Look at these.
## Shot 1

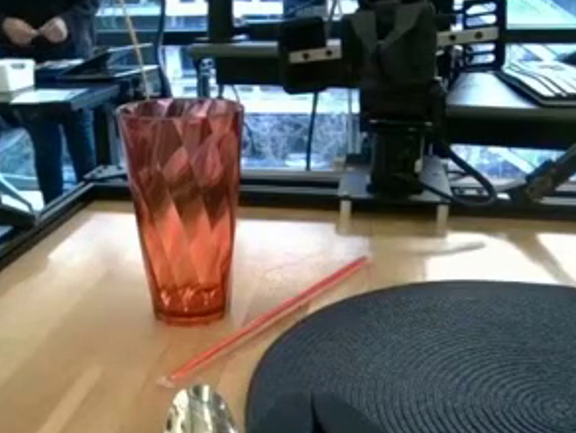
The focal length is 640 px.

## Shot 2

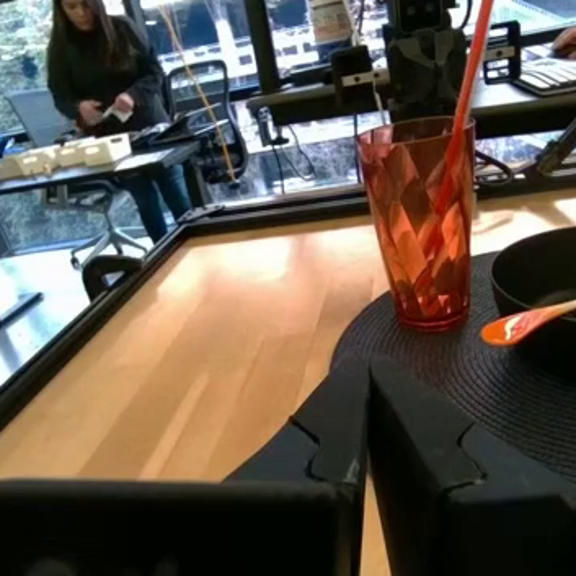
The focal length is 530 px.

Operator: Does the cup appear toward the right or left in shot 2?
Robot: right
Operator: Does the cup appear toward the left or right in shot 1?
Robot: left
